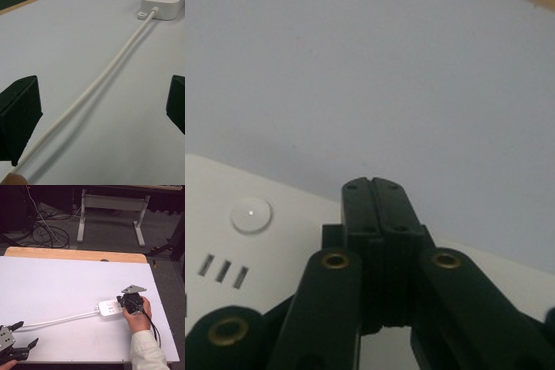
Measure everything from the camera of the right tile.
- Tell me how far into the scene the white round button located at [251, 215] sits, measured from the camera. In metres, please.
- about 0.117m
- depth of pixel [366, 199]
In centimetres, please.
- about 9.3cm
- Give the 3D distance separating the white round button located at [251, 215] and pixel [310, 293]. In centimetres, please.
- about 6.5cm
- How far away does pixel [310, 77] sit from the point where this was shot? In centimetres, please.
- about 19.9cm
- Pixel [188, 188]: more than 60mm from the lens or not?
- yep
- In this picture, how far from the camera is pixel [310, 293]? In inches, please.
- about 2.4in
